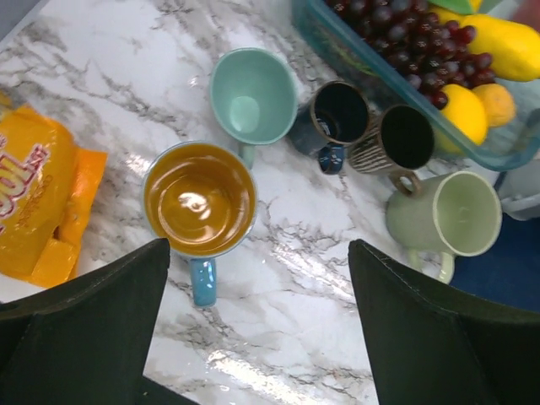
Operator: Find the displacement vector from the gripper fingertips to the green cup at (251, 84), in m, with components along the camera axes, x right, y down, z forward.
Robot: (-0.016, -0.150, 0.205)
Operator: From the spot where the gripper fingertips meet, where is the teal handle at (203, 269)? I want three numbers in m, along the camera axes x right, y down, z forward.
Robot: (-0.045, 0.028, 0.096)
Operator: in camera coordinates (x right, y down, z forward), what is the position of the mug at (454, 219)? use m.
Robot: (0.220, 0.016, 0.397)
